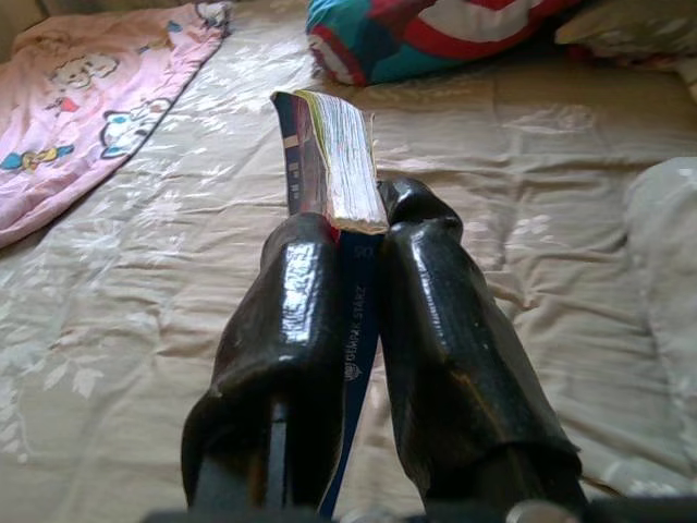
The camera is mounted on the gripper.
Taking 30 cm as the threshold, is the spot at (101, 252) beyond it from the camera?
yes
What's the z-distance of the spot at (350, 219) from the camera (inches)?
3.2 in
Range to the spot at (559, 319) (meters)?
0.456 m
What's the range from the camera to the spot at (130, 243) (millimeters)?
648 mm
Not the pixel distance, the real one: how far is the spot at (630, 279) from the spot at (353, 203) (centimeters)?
49.7 cm
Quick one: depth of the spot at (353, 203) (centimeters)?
8.6 cm
